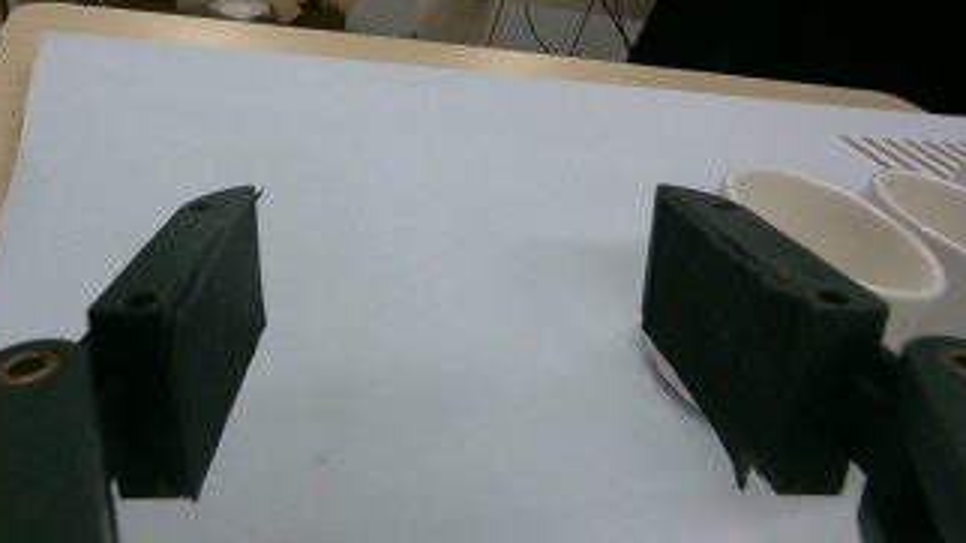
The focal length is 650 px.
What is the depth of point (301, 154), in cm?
29.5
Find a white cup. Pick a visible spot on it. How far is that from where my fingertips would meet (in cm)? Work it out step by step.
Where the fingertips would meet: at (459, 226), depth ≈ 11.4 cm
White cup: at (856, 238), depth ≈ 21.2 cm
Ahead = object depth - fingertip depth = 21.2 - 11.4 = 9.8 cm
Right of the fingertips ≈ 13.9 cm
Down from the fingertips ≈ 1.1 cm
Straight-line distance = √(ahead² + right² + down²) = √(9.8² + 13.9² + 1.1²) = 17.0 cm
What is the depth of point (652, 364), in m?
0.233
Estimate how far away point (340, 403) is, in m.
0.192
